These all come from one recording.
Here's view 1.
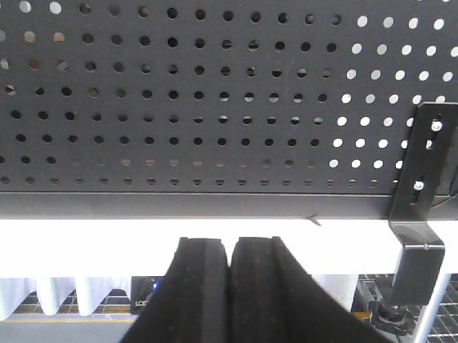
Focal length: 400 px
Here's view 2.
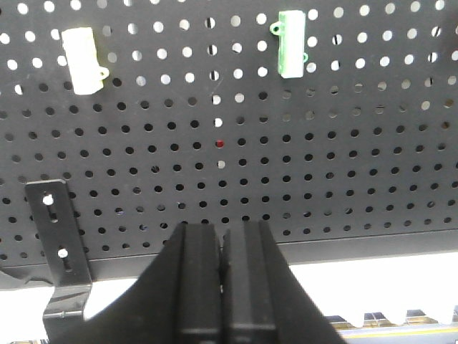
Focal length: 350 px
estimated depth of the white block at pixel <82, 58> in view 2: 21 cm
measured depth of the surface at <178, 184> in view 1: 28 cm
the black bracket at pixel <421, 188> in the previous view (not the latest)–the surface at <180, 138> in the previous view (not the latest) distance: 17 cm
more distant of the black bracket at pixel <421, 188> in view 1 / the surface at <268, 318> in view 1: the black bracket at pixel <421, 188> in view 1
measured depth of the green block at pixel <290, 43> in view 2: 21 cm
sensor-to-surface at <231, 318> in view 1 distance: 8 cm
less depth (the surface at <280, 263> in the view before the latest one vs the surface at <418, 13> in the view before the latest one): the surface at <280, 263> in the view before the latest one
